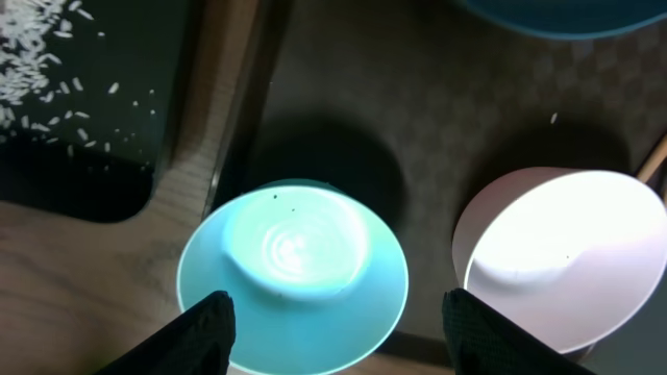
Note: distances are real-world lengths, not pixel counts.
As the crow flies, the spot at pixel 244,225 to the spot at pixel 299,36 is 11.4 cm.
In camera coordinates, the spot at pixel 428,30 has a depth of 18.3 cm.
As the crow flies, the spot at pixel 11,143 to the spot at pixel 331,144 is 17.6 cm.
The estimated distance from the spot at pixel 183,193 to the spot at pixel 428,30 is 16.9 cm.
